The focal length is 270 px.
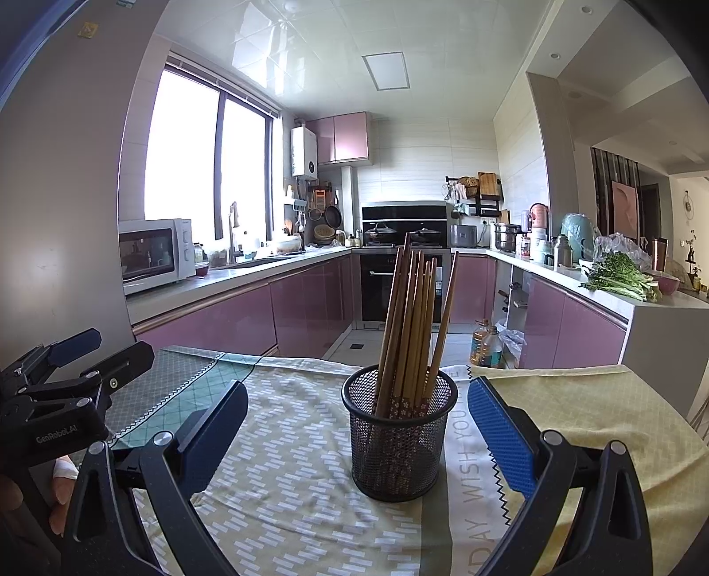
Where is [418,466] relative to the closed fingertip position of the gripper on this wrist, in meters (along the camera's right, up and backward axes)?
(0.047, -0.085, -0.050)

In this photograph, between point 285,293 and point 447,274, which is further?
point 447,274

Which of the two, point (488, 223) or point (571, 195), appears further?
point (488, 223)

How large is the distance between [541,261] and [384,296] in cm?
149.8

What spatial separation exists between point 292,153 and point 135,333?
2.345 m

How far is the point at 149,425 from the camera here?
0.256 m

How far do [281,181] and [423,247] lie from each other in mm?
1433

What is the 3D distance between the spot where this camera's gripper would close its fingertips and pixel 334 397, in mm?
242

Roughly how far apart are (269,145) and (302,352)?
6.432ft

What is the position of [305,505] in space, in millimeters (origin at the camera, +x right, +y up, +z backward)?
(-42, -169, -183)

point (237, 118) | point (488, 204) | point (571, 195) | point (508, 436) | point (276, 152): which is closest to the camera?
point (508, 436)

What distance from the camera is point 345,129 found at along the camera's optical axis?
2.413 meters

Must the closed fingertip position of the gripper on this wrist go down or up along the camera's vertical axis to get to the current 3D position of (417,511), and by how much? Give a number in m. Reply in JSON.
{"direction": "down", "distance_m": 0.131}

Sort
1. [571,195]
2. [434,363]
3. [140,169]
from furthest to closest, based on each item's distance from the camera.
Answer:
[571,195] > [140,169] > [434,363]

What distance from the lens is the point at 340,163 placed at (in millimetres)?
2586

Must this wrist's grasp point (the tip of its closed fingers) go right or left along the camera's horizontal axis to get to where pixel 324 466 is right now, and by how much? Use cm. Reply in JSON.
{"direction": "left", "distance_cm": 3.2}

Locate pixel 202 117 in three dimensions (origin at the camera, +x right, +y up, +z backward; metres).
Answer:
(-1.056, 1.309, -1.313)

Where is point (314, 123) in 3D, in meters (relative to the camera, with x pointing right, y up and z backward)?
(-0.447, 1.998, -2.454)

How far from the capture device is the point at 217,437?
0.260 feet

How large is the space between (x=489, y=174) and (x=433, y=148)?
666 millimetres

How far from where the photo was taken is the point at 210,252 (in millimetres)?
1435

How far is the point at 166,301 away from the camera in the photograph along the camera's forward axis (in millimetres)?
648

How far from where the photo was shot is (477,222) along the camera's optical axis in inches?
100.75

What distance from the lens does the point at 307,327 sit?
1.642m

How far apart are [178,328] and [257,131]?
84.16 inches

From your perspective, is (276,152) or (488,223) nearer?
(276,152)

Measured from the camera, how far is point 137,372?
0.111 meters
